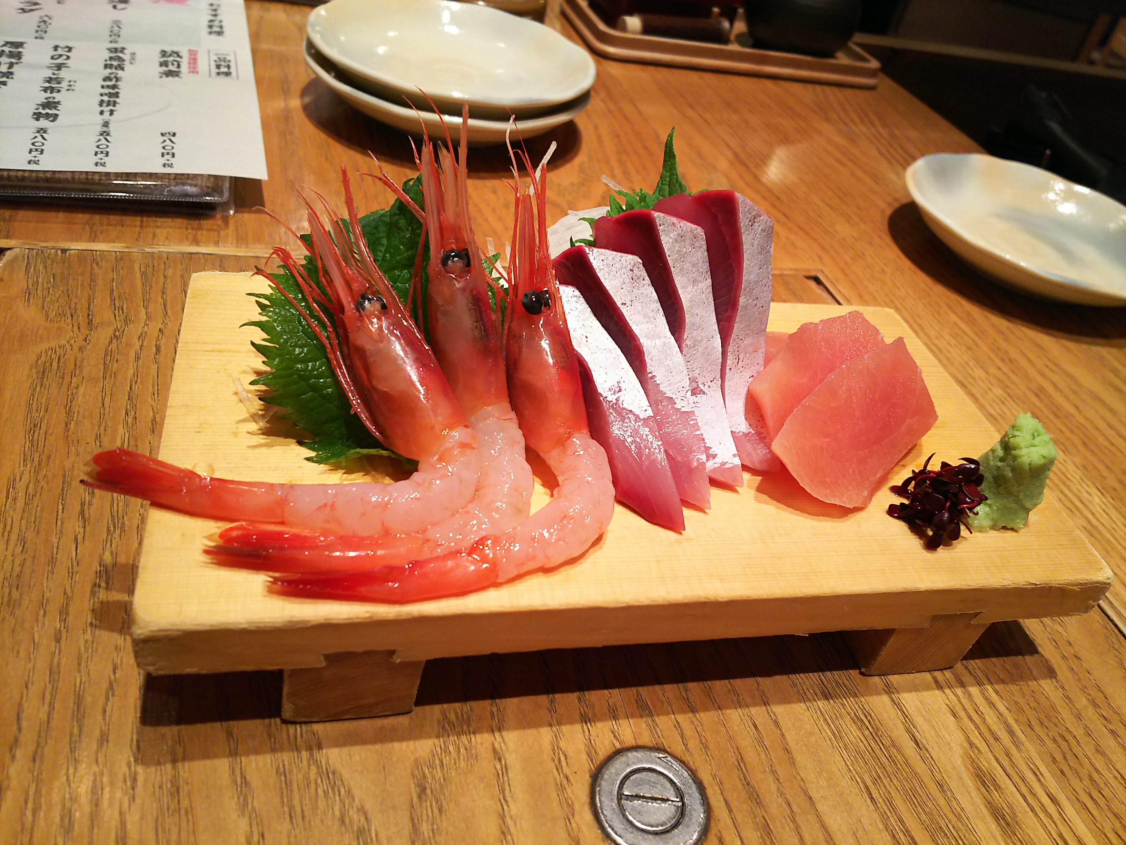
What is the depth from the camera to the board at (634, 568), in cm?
25.3
